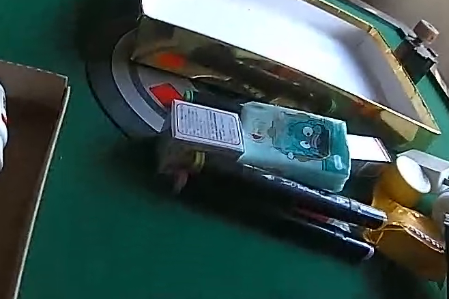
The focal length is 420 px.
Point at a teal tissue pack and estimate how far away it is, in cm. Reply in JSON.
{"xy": [296, 143], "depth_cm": 27.5}
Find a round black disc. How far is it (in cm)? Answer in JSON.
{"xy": [122, 89], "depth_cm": 29.3}
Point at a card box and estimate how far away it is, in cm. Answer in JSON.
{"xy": [207, 123], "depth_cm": 25.7}
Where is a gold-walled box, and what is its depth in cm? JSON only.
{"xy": [265, 75], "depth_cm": 33.4}
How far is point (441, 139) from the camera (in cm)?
49.3
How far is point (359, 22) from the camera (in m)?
0.521
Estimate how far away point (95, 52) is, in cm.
30.8
